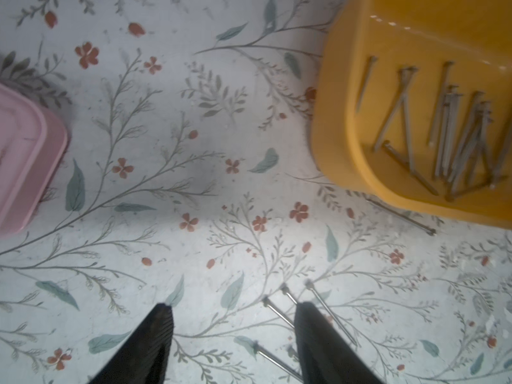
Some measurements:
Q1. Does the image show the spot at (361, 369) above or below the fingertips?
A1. Below

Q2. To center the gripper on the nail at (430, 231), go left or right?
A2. Right

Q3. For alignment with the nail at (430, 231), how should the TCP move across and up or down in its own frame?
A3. Right: 18.5 cm, down: 3.2 cm

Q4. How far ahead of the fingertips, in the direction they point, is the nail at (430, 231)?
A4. About 9.9 cm

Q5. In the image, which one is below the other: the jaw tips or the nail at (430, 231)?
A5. The jaw tips

